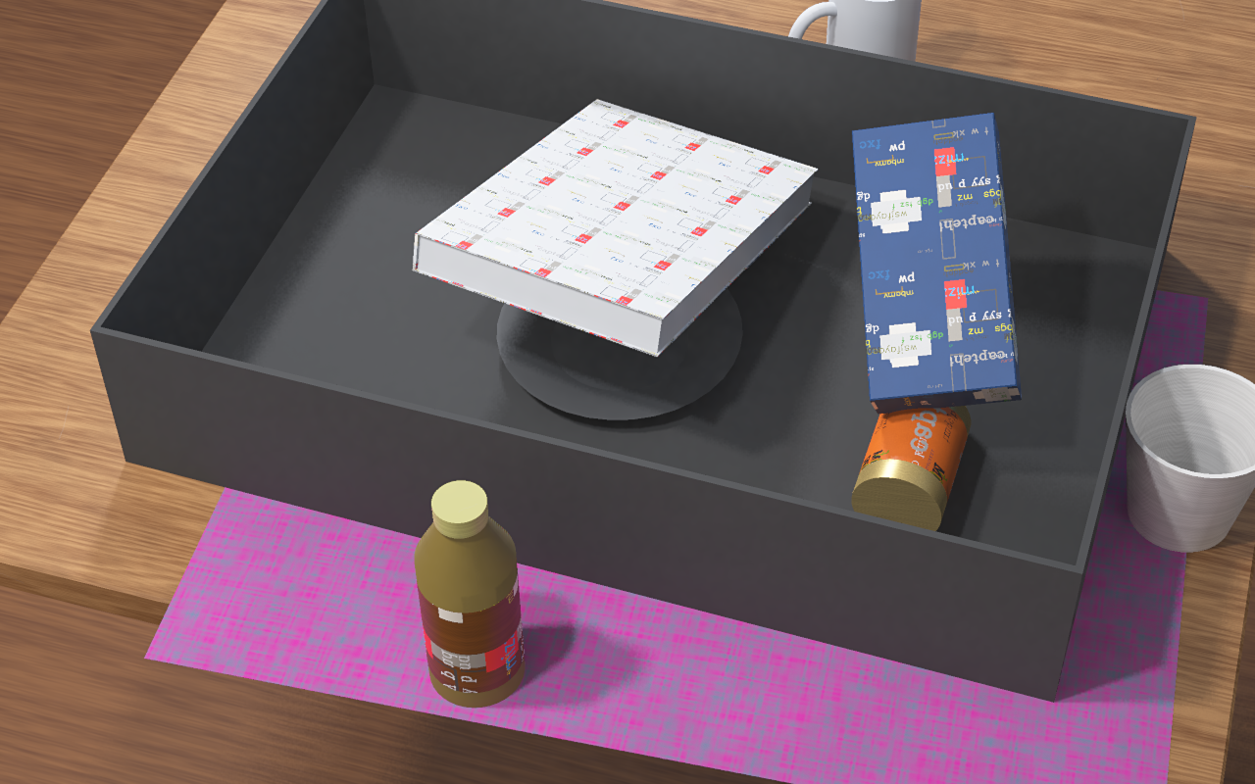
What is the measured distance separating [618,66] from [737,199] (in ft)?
0.593

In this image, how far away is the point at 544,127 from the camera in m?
1.630

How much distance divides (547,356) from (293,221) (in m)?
0.231

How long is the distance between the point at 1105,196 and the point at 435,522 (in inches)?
22.69

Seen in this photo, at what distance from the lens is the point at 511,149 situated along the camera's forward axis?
1.614 m

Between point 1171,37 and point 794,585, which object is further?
point 1171,37

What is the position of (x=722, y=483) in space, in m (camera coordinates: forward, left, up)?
(1.240, -0.053, -0.051)

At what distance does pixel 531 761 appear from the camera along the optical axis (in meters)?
2.171

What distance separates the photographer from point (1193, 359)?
4.809ft

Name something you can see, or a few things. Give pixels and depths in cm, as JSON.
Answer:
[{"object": "bottle", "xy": [912, 465], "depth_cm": 132.8}]

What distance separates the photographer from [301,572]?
4.439ft

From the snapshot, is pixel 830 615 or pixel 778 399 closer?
pixel 830 615

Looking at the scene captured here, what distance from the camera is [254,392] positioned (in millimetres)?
1319

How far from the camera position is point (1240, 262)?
60.17 inches

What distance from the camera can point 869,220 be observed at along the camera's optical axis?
4.486ft

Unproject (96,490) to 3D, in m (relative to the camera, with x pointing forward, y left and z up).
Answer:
(1.401, 0.336, -0.062)

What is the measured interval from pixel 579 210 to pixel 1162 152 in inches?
15.50
